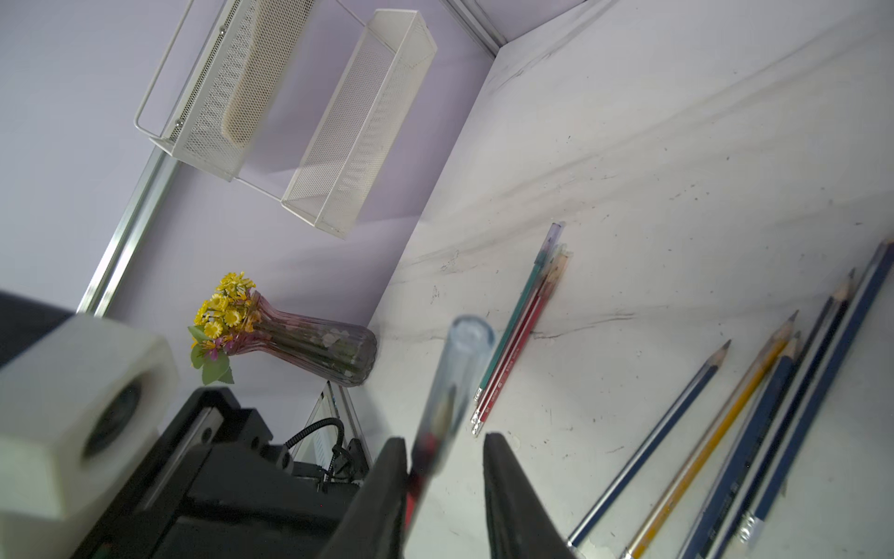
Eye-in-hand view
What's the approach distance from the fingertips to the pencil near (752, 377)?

approx. 3.1 in

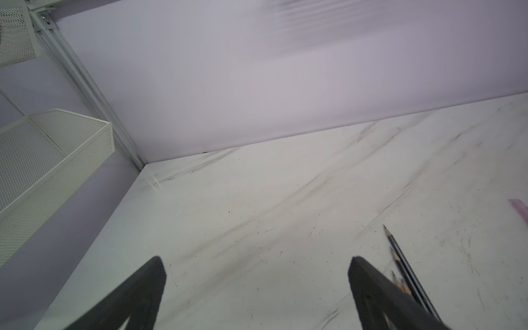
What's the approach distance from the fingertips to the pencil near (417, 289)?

approx. 2.9 in

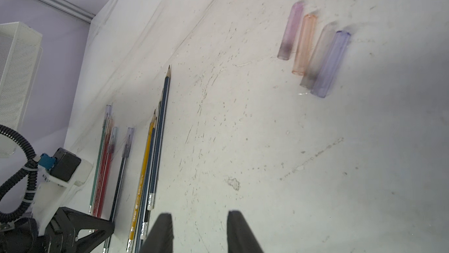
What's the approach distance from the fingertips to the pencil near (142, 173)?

approx. 6.9 in

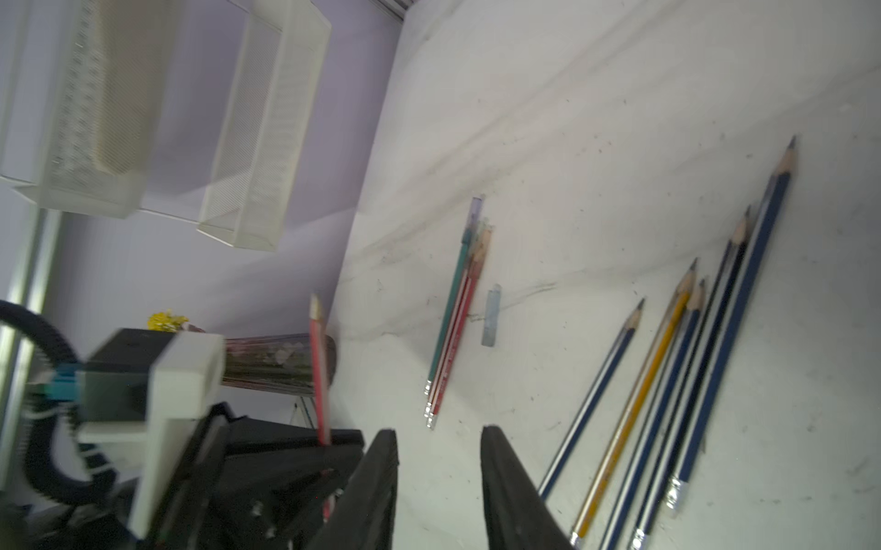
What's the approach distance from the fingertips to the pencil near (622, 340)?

approx. 3.6 in

